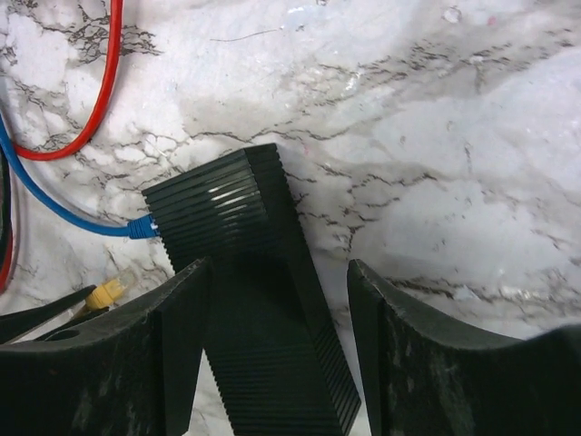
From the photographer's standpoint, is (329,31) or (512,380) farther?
(329,31)

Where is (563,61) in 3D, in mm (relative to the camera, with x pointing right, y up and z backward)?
(92, 54, -119)

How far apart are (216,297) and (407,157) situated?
10.7 cm

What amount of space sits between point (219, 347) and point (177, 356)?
8.0cm

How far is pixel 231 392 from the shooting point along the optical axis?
0.182 meters

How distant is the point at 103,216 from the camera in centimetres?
23.3

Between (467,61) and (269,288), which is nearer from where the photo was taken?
(467,61)

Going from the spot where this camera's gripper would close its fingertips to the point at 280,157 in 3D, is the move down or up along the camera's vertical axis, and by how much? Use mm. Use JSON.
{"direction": "up", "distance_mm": 50}

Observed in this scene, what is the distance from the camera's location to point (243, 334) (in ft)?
0.555

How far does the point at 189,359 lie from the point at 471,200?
120mm

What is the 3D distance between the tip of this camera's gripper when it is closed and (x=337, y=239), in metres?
0.035

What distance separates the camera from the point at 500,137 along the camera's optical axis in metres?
0.132

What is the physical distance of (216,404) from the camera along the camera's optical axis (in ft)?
0.757

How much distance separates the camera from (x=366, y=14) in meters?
0.141

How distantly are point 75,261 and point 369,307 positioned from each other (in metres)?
0.239

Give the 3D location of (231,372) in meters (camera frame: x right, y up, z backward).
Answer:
(-0.031, -0.077, -0.178)

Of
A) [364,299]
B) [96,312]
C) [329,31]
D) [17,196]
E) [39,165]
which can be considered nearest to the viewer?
[364,299]

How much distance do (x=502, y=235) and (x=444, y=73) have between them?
0.067m

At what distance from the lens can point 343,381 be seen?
17.3 centimetres

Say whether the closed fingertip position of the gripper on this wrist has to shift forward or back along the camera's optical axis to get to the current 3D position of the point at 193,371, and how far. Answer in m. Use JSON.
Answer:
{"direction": "back", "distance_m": 0.032}

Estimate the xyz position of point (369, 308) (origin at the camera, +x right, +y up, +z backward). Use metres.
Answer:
(0.021, -0.025, -0.099)

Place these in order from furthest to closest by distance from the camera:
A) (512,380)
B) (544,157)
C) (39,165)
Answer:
(39,165) → (544,157) → (512,380)

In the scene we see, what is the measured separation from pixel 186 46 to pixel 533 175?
0.166m

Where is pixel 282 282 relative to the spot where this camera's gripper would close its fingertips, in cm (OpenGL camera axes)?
(0.1, -0.8, -0.6)

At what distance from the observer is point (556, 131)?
0.409ft

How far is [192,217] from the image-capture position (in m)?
0.165

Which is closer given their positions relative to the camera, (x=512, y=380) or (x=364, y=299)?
(x=512, y=380)
